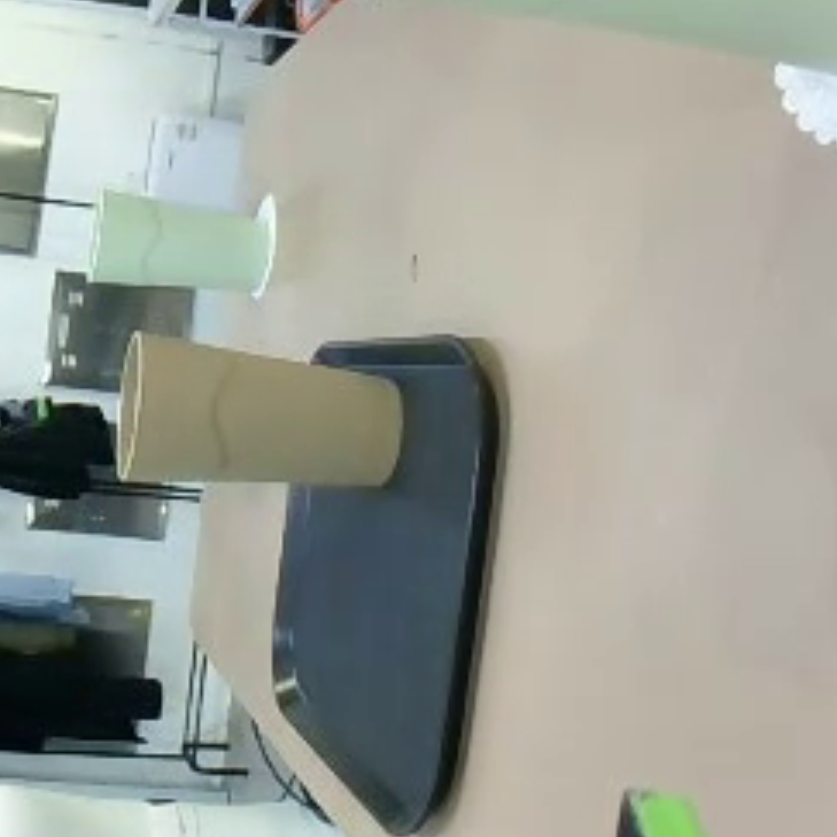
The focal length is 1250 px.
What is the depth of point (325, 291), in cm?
92.8
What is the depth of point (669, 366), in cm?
44.8
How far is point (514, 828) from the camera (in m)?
0.534
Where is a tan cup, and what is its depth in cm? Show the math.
Position in the image: (211, 415)
Edges: (259, 479), (261, 355)
Span in pixels = √((261 - 259)² + (479 - 355)²) = 124 px
Real span ≈ 7.0 cm
Depth = focal length · real span / span in pixels = 1250 · 7.0 / 124 = 70.6 cm
